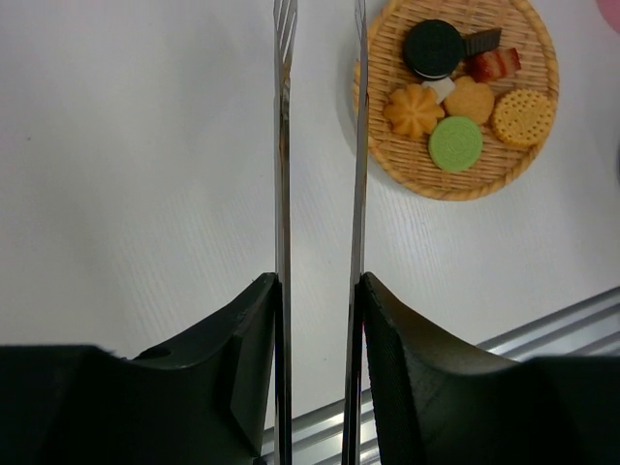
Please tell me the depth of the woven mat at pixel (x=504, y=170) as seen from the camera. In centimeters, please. 32.3
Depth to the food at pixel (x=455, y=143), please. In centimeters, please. 30.8
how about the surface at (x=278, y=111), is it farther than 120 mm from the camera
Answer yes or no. yes
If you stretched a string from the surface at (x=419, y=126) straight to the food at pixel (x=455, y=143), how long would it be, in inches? 1.5
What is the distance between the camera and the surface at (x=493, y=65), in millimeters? 294
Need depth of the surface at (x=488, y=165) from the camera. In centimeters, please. 32.2
